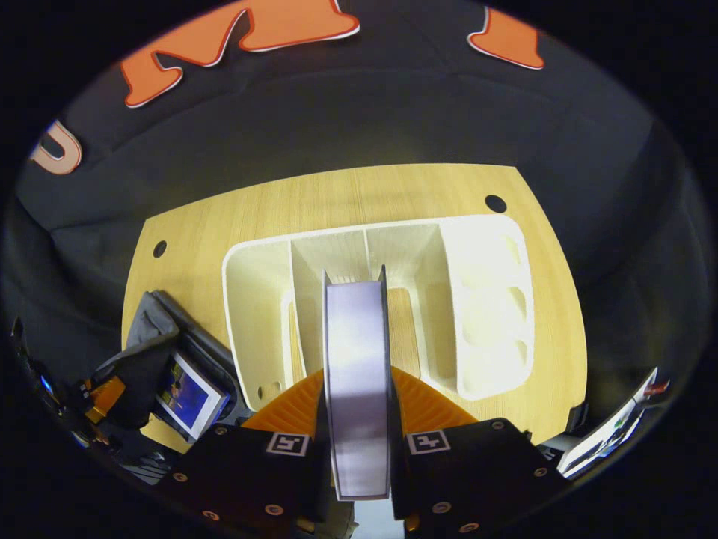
sensor-to-pixel (x=189, y=129) distance:
27cm.
measured distance the open schoolbag at (x=148, y=322) to the blue cover at (x=189, y=397):
21cm.
pixel (x=321, y=164) z-depth:
49cm.
closer: the open schoolbag at (x=148, y=322) or the bookshelf at (x=485, y=299):
The bookshelf.
